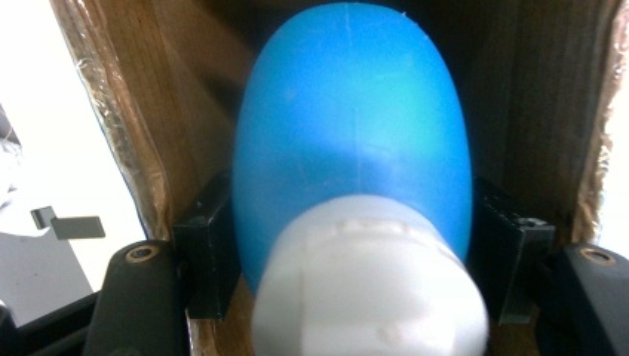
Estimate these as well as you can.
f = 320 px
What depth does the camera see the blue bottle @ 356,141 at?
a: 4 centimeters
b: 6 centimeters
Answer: b
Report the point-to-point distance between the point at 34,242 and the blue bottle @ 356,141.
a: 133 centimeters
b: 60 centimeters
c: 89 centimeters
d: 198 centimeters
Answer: a
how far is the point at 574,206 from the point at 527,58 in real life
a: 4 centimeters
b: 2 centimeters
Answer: a
